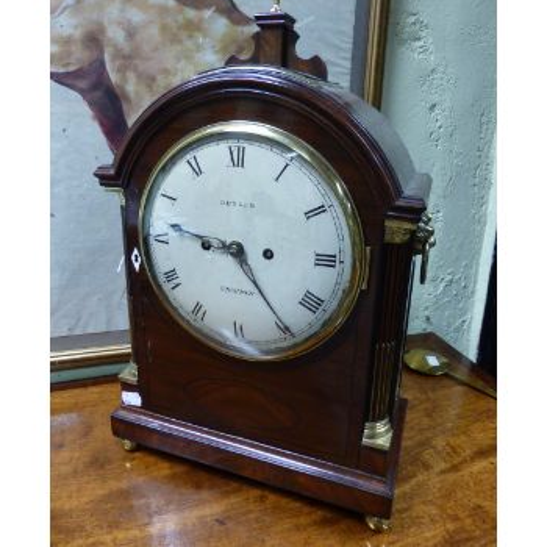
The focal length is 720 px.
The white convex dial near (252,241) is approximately twenty centimetres in width.
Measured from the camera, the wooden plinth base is sixty-two centimetres away.
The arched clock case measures twenty-three centimetres across.
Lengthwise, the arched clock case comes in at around thirty-nine centimetres.
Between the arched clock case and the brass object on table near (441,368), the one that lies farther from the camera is the brass object on table.
